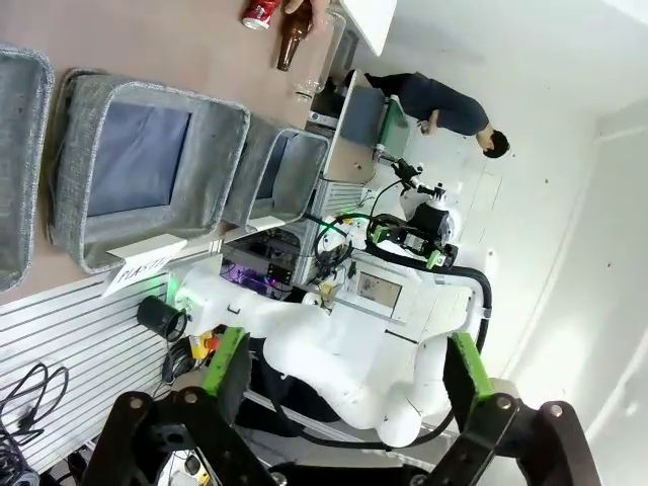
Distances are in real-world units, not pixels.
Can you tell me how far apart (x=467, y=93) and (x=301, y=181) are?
8.914 ft

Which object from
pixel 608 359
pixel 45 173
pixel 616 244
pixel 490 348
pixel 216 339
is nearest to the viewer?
pixel 45 173

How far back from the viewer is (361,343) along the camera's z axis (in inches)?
78.92

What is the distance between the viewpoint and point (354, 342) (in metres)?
2.02

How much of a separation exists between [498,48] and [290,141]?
2.52 meters

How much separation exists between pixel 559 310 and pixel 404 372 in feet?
5.41

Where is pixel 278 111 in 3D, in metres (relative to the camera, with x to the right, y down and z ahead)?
(-0.107, -0.324, 0.827)

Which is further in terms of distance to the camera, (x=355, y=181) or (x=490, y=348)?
(x=490, y=348)

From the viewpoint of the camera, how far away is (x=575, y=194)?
2771mm

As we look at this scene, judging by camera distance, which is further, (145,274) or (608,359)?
(608,359)

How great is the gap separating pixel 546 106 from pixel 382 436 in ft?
10.49

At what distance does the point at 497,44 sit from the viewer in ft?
7.76

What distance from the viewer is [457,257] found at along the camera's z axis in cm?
66.9

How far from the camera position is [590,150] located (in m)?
2.63

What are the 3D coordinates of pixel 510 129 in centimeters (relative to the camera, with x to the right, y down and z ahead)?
(167.5, -107.1, 288.6)

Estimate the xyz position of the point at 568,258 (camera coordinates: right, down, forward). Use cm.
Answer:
(217.1, 9.1, 276.3)

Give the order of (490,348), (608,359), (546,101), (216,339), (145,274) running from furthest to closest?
(490,348) → (546,101) → (608,359) → (216,339) → (145,274)

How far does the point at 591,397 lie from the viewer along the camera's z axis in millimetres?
1646

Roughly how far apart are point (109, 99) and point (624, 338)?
238.5 centimetres

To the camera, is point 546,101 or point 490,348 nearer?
point 546,101

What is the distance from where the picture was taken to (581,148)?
104.84 inches

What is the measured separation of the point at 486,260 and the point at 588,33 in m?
2.06

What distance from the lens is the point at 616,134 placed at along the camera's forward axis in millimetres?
2220
